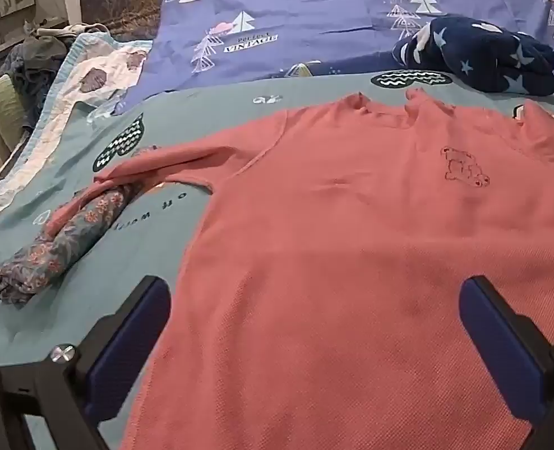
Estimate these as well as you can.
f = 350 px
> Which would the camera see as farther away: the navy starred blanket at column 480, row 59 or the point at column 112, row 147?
Farther: the point at column 112, row 147
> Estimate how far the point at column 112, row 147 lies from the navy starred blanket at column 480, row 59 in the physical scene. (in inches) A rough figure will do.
Straight line: 29 inches.
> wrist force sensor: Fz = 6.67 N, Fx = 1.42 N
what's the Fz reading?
Fz is reading 6.67 N.
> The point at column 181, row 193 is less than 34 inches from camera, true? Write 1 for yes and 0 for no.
1
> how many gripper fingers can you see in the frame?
There are two gripper fingers in view.
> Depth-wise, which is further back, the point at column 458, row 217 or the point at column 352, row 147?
That's the point at column 352, row 147.
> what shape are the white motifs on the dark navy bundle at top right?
mostly stars
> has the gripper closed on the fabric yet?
no, still open
